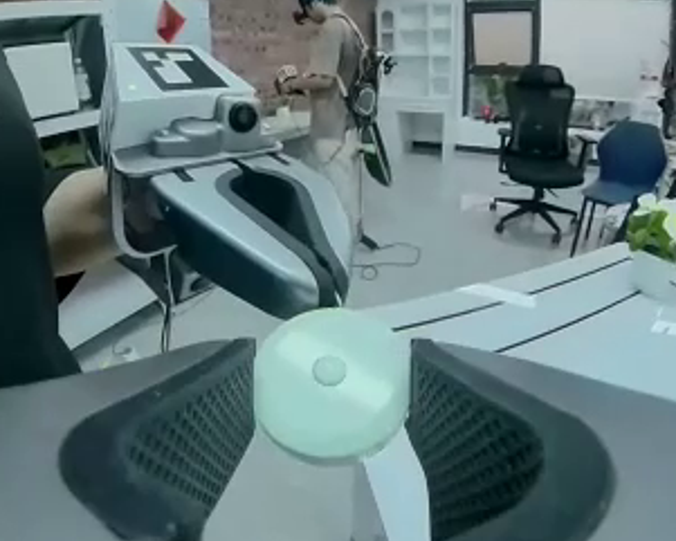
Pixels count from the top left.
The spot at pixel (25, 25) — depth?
2.4 feet
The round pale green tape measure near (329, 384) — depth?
0.4 feet
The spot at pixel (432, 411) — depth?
0.3 feet
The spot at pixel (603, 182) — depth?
5.9 feet
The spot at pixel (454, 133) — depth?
12.9 feet
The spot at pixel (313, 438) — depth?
0.4 feet
